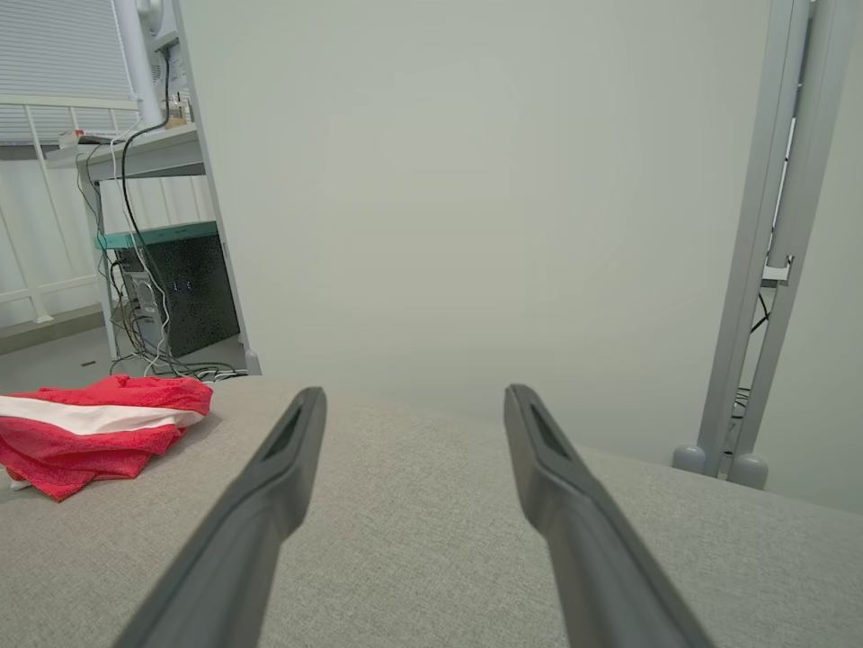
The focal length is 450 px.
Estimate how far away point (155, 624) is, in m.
0.06
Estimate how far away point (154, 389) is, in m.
0.43
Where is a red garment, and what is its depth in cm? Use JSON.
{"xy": [68, 437], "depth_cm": 37.1}
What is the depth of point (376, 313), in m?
0.85
